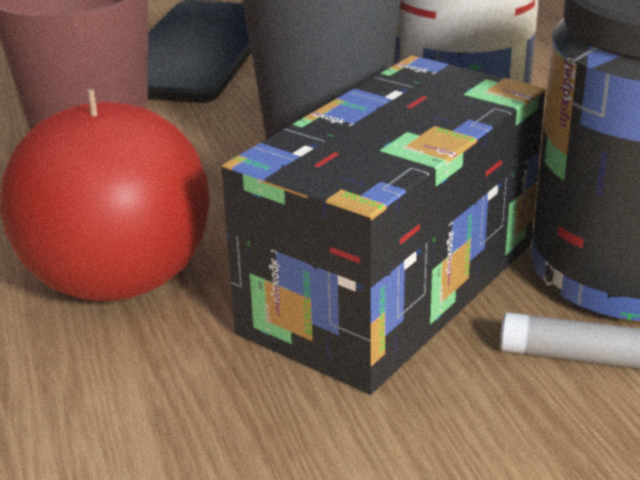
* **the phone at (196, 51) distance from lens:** 65.1 cm.
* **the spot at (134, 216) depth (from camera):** 39.3 cm.
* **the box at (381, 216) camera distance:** 34.6 cm.
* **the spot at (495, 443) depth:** 35.8 cm.
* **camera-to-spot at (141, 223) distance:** 39.5 cm.
